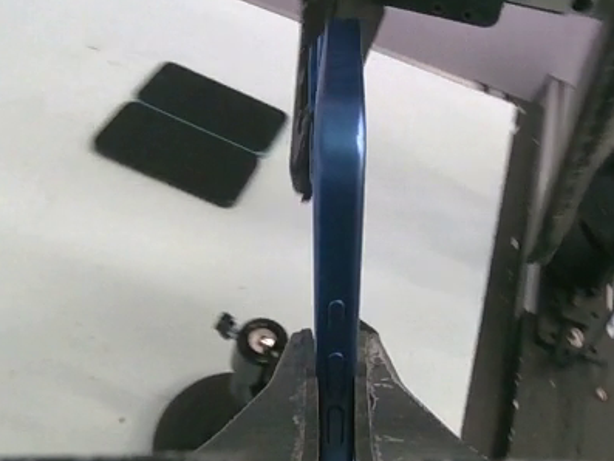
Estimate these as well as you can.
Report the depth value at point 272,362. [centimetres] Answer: 29.2 centimetres
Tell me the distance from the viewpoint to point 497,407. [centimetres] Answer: 50.4 centimetres
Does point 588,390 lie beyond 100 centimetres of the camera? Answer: No
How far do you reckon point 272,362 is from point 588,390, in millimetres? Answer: 361 millimetres
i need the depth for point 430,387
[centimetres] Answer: 50.0 centimetres
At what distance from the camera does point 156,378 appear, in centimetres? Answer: 46.4 centimetres
